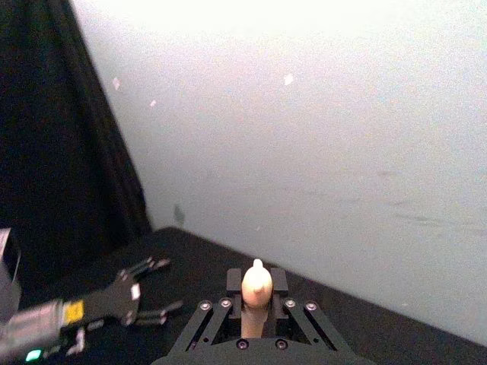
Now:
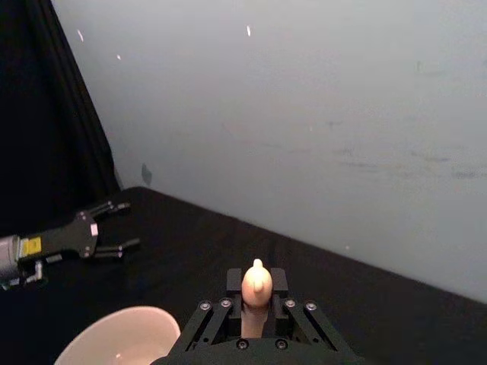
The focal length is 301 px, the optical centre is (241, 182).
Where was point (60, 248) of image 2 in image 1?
[102, 314]
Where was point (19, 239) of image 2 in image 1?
[61, 305]
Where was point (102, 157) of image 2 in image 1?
[135, 197]
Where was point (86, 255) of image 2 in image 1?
[128, 322]
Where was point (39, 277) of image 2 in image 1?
[81, 348]
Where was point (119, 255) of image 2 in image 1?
[162, 321]
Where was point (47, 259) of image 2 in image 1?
[89, 326]
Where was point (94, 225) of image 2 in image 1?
[136, 286]
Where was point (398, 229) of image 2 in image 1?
[470, 290]
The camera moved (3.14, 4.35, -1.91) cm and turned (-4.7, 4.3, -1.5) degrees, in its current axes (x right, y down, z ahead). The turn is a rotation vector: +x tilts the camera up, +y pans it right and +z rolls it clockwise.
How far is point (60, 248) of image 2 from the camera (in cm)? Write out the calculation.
Match in image 1: (102, 314)
Lens distortion: small
With the camera's turn undone = (102, 314) rotated by (4.7, -4.3, 1.5) degrees = (75, 286)
Parallax in y = 286 - 248 = 38 px
Pixels from centre = 286 - 182 = 104 px
Depth = (focal length * move down - pixels from centre * move ahead) / parallax = (301 * 4.35 - 104 * (-1.91)) / 38 = (1309.35 - (-198.64)) / 38 = 1507.99 / 38 = 39.7 cm
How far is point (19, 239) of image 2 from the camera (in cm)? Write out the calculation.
Match in image 1: (61, 305)
Lens distortion: small
With the camera's turn undone = (61, 305) rotated by (4.7, -4.3, 1.5) degrees = (32, 277)
Parallax in y = 277 - 239 = 38 px
Pixels from centre = 277 - 182 = 95 px
Depth = (focal length * move down - pixels from centre * move ahead) / parallax = (301 * 4.35 - 95 * (-1.91)) / 38 = (1309.35 - (-181.45)) / 38 = 1490.8 / 38 = 39.2 cm
